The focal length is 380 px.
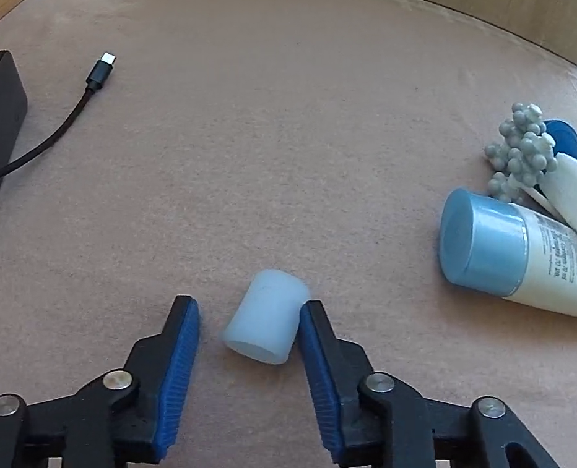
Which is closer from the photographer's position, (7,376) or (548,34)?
(7,376)

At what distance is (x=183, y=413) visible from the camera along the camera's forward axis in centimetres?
11.8

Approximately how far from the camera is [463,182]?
19.8 centimetres

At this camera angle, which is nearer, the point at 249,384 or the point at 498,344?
the point at 249,384

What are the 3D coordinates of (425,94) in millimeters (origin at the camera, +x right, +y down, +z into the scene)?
(95, -93, 237)

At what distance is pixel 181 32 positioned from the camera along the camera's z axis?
231 millimetres

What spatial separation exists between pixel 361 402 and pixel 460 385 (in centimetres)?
8.8

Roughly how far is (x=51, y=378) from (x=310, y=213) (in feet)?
0.418

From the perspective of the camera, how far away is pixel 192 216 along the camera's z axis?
15.8 centimetres

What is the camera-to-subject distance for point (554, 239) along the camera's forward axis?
0.474 ft

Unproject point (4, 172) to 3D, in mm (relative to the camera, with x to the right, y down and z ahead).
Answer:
(-130, -26, 138)

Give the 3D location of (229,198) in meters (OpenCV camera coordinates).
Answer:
(-0.026, -0.015, 0.166)

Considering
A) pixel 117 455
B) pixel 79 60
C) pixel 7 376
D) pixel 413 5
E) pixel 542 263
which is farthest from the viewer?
pixel 413 5

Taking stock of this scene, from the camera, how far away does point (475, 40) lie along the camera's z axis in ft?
1.024

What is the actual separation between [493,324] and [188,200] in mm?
150

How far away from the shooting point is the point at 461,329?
0.152m

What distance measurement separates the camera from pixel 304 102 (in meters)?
0.209

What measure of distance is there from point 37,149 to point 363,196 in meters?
0.163

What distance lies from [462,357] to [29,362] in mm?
173

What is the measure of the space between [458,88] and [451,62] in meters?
0.039

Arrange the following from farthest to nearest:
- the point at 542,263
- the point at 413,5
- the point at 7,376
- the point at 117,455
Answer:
the point at 413,5 → the point at 542,263 → the point at 7,376 → the point at 117,455

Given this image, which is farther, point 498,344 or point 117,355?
point 498,344

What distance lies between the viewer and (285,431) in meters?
0.121
